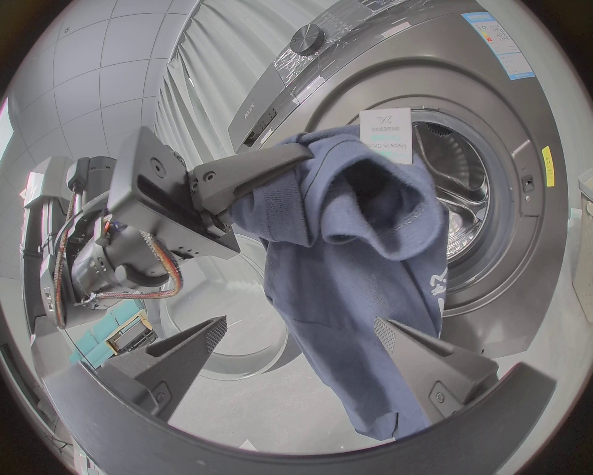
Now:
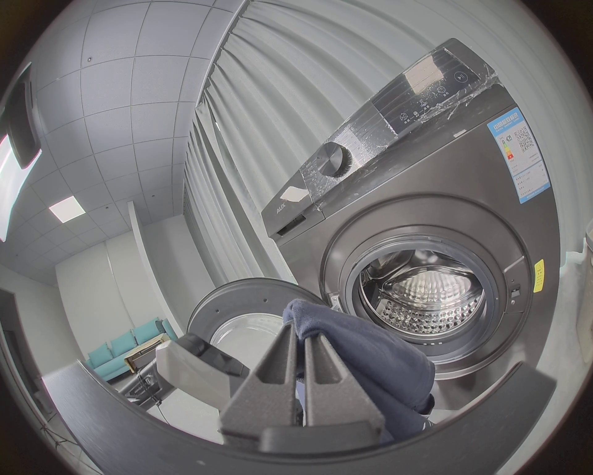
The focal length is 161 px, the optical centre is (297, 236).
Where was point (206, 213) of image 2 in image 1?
hidden
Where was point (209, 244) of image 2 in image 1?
hidden
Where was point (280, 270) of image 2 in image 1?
hidden
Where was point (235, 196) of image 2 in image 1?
[207, 150]
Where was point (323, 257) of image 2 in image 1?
hidden
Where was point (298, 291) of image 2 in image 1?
hidden
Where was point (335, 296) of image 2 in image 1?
hidden
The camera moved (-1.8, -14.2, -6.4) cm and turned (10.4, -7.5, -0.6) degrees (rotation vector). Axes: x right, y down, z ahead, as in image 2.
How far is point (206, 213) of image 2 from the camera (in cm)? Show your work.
Match in image 1: hidden, so can't triangulate
Depth by eye ~ 202.0 cm
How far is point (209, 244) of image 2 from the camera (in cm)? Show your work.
Match in image 1: hidden, so can't triangulate
Depth by eye ~ 237.9 cm
